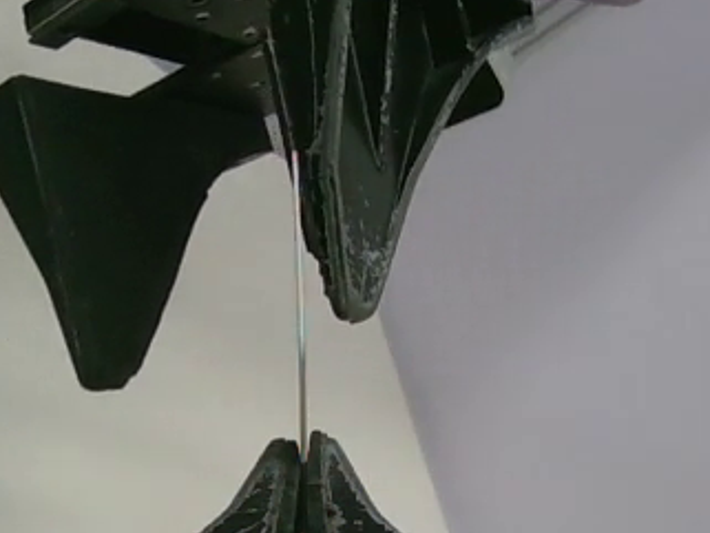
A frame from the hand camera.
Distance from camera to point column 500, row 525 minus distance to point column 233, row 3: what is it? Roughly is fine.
54 cm.

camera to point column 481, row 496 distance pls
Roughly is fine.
76 cm.

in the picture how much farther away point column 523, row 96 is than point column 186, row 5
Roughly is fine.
70 cm.

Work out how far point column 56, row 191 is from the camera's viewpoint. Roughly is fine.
20 cm.

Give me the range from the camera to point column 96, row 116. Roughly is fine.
23 cm.

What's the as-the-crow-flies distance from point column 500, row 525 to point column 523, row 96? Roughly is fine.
43 cm.

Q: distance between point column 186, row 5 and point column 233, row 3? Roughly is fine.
1 cm.

